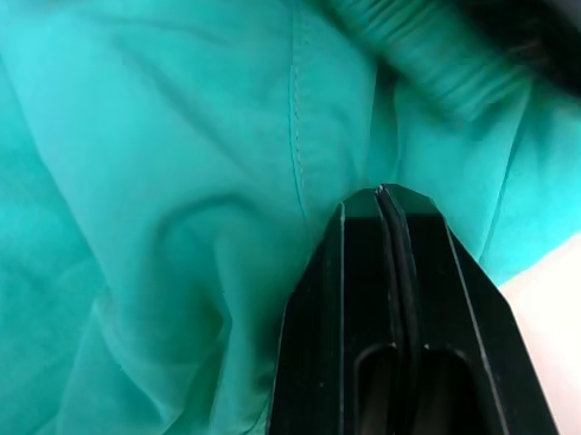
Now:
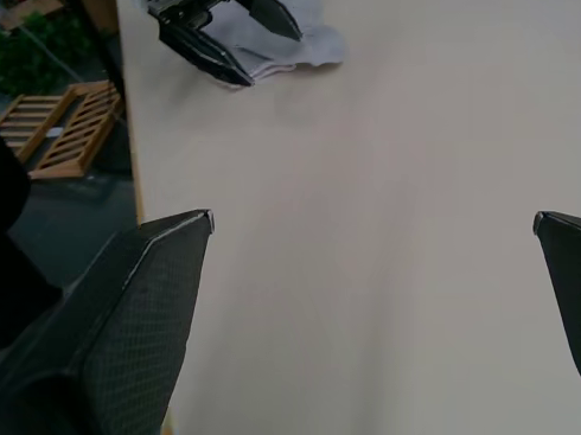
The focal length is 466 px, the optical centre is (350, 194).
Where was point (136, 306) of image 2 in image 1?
on the gripper
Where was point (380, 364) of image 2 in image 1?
out of view
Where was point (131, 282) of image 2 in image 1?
on the gripper
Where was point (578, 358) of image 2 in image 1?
on the gripper
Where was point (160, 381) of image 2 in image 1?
on the gripper
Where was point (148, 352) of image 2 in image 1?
on the gripper
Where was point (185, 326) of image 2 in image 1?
on the gripper
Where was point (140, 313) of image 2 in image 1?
on the gripper
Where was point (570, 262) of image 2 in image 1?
on the gripper
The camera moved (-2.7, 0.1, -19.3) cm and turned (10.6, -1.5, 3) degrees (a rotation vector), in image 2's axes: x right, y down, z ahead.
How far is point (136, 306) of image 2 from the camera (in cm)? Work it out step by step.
In image 1: it moves with the camera, so can't triangulate
Depth by eye: about 6.5 cm
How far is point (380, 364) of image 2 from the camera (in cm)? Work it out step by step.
In image 1: out of view, so can't triangulate
Depth by eye: about 24.2 cm
